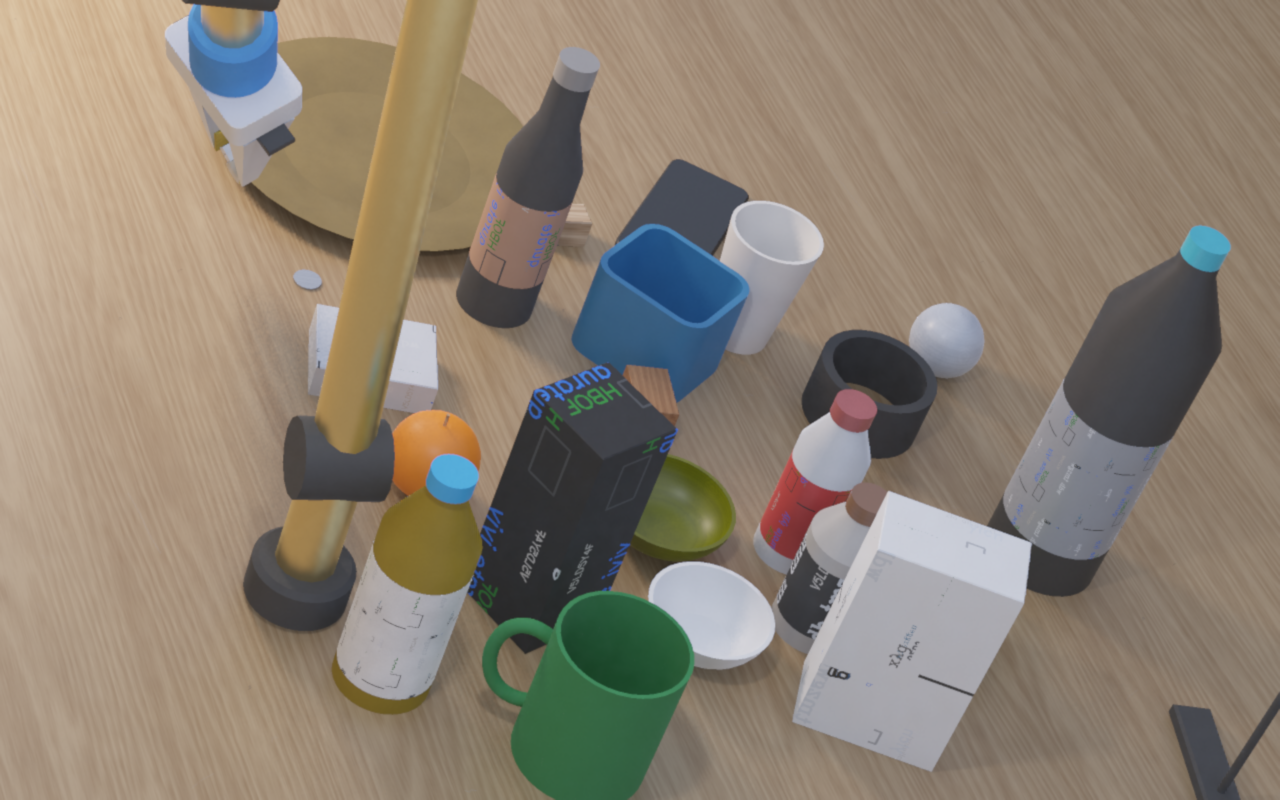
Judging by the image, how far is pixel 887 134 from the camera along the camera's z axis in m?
2.602

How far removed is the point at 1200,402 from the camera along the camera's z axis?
2447 millimetres

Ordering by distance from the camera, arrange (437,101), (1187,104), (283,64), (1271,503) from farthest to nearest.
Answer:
(1187,104), (1271,503), (283,64), (437,101)

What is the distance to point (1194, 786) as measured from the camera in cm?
209.6

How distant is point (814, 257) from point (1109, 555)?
318mm

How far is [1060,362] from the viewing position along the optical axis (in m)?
2.429

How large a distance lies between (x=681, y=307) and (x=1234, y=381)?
504 mm

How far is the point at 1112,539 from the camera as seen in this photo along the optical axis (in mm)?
2190

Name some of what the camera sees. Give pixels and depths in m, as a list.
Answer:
- mug (583, 716): 1.863 m
- ball (948, 339): 2.324 m

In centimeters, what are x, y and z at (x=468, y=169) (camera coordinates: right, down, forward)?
(-13.6, -18.3, 237.4)

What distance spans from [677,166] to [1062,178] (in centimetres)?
38.5

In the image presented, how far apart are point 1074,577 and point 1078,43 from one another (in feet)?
2.557

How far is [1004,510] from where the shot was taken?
2.203m

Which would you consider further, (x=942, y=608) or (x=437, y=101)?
(x=942, y=608)

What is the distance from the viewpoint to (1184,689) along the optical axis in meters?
2.176

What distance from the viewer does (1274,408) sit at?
247.2 centimetres

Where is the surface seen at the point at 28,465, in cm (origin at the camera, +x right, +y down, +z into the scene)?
(-40.7, 4.4, 199.1)

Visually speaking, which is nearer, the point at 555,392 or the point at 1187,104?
the point at 555,392
